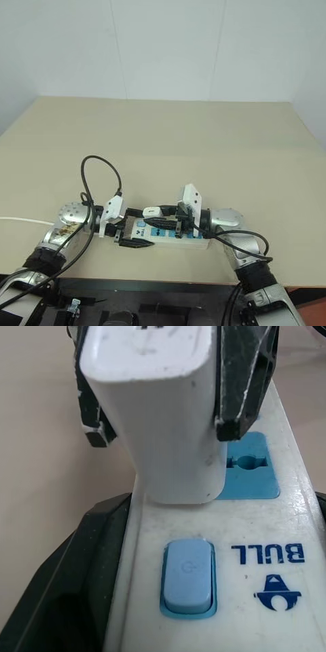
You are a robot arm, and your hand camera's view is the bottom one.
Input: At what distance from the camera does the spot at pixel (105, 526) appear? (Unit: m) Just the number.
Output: 0.079
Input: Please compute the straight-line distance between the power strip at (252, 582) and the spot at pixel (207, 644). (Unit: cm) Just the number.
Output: 1.8
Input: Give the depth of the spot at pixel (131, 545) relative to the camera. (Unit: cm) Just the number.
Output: 8.5
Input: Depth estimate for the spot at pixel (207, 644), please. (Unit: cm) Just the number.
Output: 6.5
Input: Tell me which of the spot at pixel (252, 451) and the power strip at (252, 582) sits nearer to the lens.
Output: power strip at (252, 582)
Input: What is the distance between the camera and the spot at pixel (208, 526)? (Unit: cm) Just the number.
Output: 8.5
